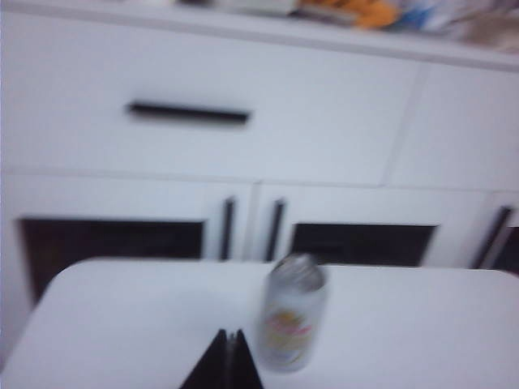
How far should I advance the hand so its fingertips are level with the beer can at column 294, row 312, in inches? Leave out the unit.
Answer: 7.5
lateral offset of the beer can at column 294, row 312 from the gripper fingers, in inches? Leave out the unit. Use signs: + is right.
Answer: 1.4
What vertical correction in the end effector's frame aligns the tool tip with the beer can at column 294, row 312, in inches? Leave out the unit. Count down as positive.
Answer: 7.5
